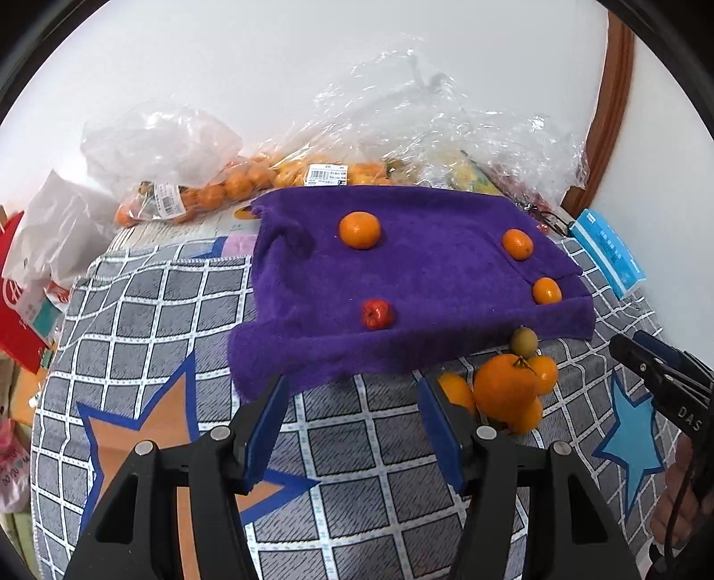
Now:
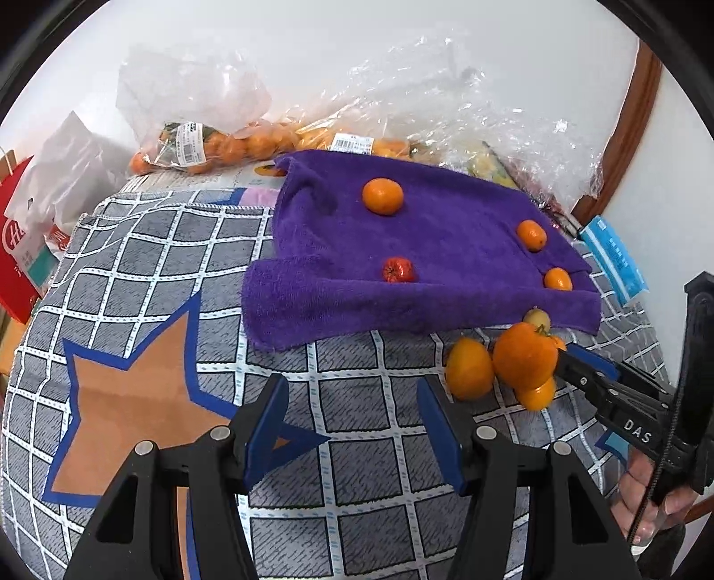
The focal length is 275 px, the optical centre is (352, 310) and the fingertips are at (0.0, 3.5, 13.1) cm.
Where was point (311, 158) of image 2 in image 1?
[285, 199]
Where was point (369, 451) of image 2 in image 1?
[357, 490]
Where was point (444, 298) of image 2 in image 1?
[424, 335]
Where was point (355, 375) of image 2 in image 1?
[341, 421]
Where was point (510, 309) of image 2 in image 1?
[494, 334]
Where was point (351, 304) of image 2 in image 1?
[329, 358]
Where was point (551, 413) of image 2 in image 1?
[542, 432]
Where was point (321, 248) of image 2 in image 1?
[296, 304]
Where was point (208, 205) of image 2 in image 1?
[192, 260]
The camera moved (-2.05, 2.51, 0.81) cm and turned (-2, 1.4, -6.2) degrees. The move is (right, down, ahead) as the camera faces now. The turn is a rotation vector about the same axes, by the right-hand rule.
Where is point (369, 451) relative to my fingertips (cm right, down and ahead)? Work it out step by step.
In image 1: (357, 490)
Lens distortion: too large to triangulate
Estimated depth ~ 13.0 cm
Right of the camera ~ 0.9 cm
Down from the camera ~ 7.4 cm
Offset = (right, down, depth) - fingertips = (0.9, 7.4, 13.0) - (0.0, 3.5, 13.1) = (0.9, 3.9, -0.1) cm
Between the fingers? no
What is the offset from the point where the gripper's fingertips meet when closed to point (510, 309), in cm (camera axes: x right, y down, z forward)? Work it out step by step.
In image 1: (494, 334)
Lens distortion: too large to triangulate
Estimated depth ~ 19.4 cm
Right of the camera ~ 12.6 cm
Down from the camera ~ 0.0 cm
Offset = (right, down, depth) - fingertips = (12.6, 0.0, 19.4) - (0.0, 3.5, 13.1) = (12.6, -3.5, 6.3) cm
Between the fingers? no
